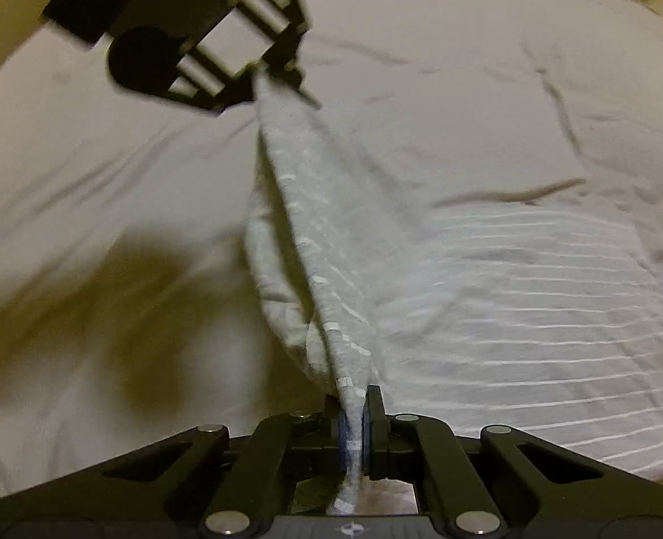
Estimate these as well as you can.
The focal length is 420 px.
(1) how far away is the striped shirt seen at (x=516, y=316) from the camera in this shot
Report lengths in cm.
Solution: 35.1
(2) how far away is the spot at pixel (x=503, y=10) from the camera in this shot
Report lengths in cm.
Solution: 82.0
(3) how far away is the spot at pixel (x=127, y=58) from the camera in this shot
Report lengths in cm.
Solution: 19.1
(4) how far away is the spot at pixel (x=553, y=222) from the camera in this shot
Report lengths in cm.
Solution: 44.1
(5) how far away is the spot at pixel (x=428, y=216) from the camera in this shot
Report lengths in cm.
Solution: 43.1
